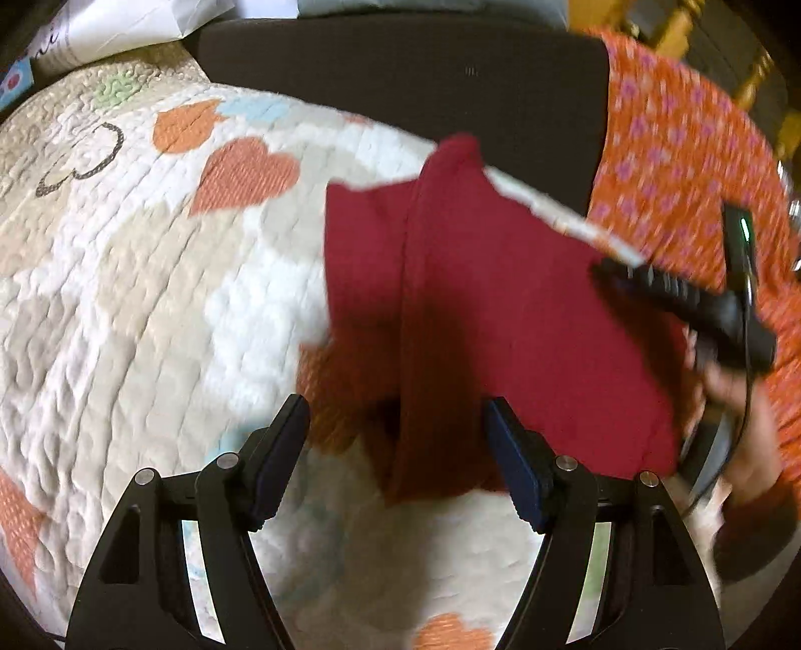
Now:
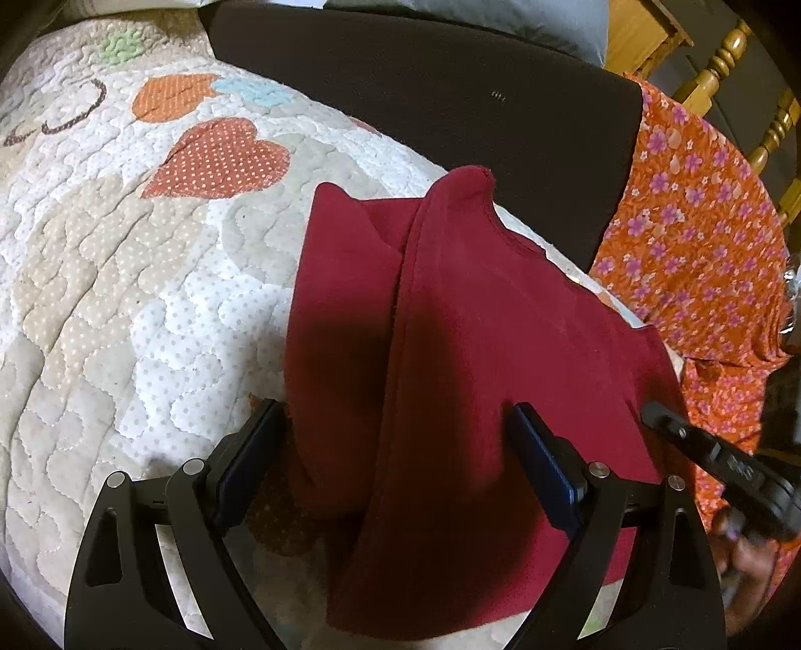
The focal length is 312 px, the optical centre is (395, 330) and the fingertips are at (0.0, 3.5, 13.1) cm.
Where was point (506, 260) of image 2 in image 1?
[500, 223]
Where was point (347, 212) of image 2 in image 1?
[354, 202]
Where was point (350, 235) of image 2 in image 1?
[361, 219]
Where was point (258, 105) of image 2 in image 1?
[262, 122]
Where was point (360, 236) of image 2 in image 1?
[369, 219]
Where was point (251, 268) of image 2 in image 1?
[287, 254]
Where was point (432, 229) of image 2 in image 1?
[428, 206]
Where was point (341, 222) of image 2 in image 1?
[353, 210]
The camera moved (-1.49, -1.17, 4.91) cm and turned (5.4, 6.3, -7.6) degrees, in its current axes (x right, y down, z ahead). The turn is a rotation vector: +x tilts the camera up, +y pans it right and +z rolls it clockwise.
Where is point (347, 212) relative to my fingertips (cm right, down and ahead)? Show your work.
In image 1: (354, 202)
Lens distortion: too large to triangulate
Depth by eye ≈ 15.8 cm
Right of the camera ≈ -2.6 cm
Down from the camera ≈ -6.4 cm
Offset = (right, down, depth) − fingertips = (-2.6, -6.4, 15.8) − (0.0, 3.5, 13.1) = (-2.6, -9.9, 2.7) cm
Would closing now pinch that exact spot? no
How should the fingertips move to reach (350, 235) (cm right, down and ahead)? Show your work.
In image 1: (361, 219)
Lens distortion: too large to triangulate
Depth by eye ≈ 15.1 cm
Right of the camera ≈ -2.3 cm
Down from the camera ≈ -4.8 cm
Offset = (right, down, depth) − fingertips = (-2.3, -4.8, 15.1) − (0.0, 3.5, 13.1) = (-2.3, -8.3, 2.0) cm
Would closing now pinch that exact spot? no
